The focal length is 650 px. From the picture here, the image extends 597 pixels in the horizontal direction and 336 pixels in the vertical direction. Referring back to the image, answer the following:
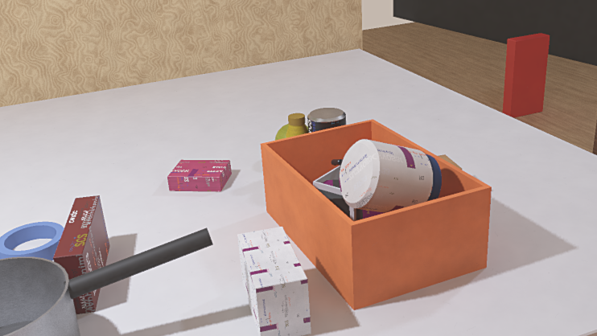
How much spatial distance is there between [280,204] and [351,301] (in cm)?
22.8

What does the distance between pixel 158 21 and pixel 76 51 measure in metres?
0.229

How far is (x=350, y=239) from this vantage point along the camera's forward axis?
2.519 feet

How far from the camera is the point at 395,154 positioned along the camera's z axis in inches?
32.21

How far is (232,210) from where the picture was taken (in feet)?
3.517

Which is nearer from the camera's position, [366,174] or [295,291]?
[295,291]

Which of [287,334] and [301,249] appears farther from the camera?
[301,249]

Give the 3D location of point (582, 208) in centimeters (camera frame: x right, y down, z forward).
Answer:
(43.6, 6.2, 100.6)

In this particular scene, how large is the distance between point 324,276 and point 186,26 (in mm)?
1117

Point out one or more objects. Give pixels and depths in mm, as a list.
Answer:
- pot (18, 302): 807 mm
- box (274, 284): 730 mm

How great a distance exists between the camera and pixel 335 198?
0.916 metres

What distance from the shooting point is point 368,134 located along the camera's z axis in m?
1.079

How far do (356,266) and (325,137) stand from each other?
1.031 feet

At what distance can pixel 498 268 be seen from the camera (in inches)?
34.34

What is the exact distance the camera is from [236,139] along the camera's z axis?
1.367 metres

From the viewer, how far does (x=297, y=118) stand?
112.6 cm

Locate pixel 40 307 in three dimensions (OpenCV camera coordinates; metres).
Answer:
(-0.323, 0.175, 0.810)

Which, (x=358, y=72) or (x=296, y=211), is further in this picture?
(x=358, y=72)
